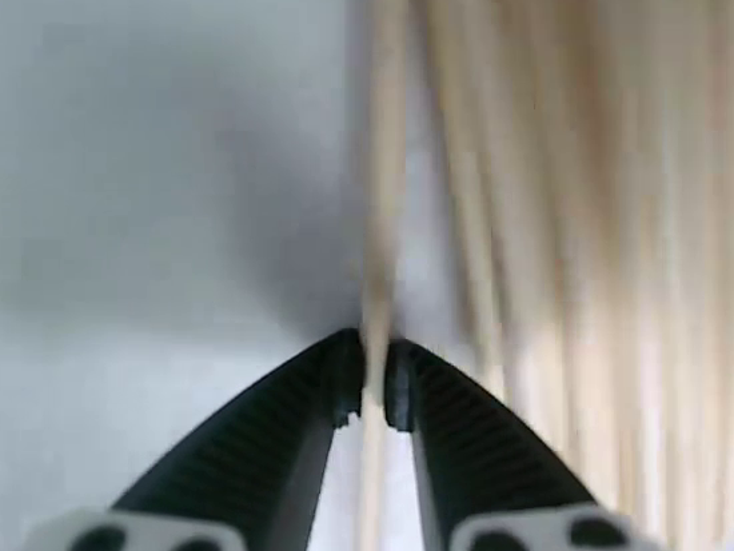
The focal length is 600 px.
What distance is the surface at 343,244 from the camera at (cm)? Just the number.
13.8
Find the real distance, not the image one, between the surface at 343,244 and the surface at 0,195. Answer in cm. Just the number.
6.8
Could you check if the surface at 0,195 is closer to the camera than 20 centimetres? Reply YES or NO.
YES
